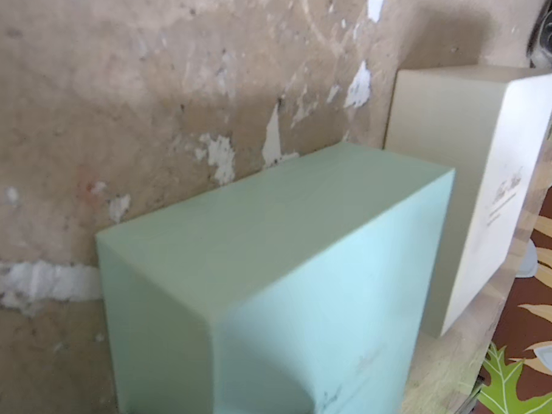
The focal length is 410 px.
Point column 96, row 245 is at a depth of 8 cm.
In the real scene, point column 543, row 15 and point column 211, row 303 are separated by 33 cm, point to point.
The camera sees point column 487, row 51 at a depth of 23 cm.
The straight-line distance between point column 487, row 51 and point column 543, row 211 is 50 cm.
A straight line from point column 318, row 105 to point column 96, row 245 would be 8 cm long.
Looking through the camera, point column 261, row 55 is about 10 cm away.
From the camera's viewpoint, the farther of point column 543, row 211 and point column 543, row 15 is point column 543, row 211.
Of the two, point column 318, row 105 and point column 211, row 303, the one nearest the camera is point column 211, row 303.
